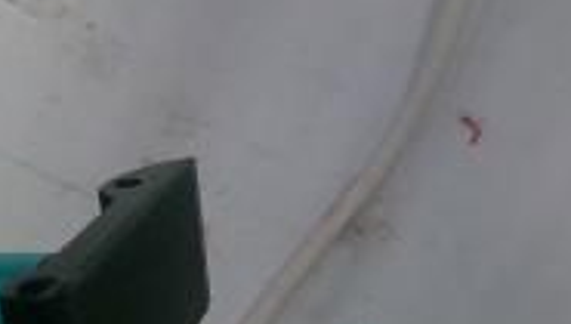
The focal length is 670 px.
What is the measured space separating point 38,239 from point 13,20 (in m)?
0.08

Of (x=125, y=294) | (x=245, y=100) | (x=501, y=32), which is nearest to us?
(x=125, y=294)

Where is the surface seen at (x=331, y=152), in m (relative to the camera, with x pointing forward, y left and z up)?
(0.243, -0.017, 0.003)

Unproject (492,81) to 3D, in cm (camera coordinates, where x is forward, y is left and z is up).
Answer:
(22.6, -7.2, 2.8)

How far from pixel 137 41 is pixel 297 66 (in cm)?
5.8

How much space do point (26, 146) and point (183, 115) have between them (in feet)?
0.21

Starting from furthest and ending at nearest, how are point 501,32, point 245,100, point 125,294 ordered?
point 245,100, point 501,32, point 125,294

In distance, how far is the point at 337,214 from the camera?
24.5cm

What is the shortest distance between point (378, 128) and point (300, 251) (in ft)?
0.18

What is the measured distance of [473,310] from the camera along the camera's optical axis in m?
0.24

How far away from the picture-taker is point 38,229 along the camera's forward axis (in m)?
0.28

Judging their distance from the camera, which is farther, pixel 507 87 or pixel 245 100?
pixel 245 100

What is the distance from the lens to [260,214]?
254mm

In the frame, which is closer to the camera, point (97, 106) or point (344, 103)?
point (344, 103)

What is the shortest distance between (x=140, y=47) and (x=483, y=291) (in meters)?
0.15

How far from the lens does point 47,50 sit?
259 millimetres

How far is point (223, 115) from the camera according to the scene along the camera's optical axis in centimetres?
25.0

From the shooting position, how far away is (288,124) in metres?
0.24

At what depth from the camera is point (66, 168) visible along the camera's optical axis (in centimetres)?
26.7

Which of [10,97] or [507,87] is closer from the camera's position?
[507,87]

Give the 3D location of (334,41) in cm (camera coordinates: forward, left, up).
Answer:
(23.5, -1.8, 4.2)

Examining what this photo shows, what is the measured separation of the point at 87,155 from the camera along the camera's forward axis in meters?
0.27

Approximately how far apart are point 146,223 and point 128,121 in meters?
0.17
